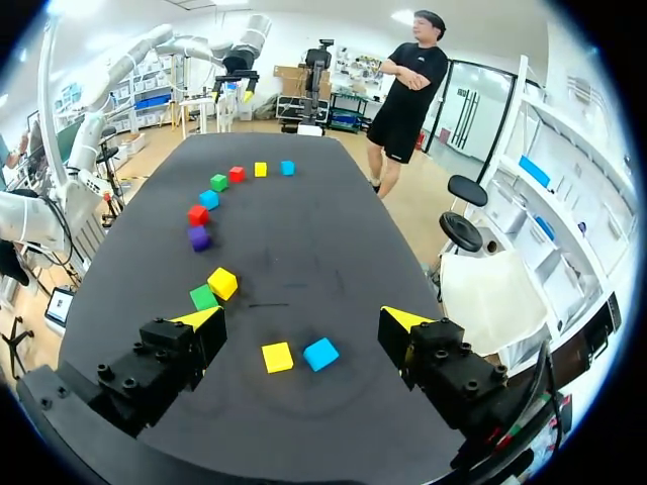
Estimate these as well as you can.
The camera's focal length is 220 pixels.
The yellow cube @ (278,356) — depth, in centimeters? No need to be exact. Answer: Its depth is about 22cm.
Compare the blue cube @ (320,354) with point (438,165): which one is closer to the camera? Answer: The blue cube @ (320,354), by the look of it.
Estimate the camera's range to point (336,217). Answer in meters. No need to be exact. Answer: That's 0.47m.
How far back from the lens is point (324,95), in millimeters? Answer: Approximately 3238mm.
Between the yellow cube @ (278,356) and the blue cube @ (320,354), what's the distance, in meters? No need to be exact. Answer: Just about 0.05m.
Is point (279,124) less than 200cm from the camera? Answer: Nope.
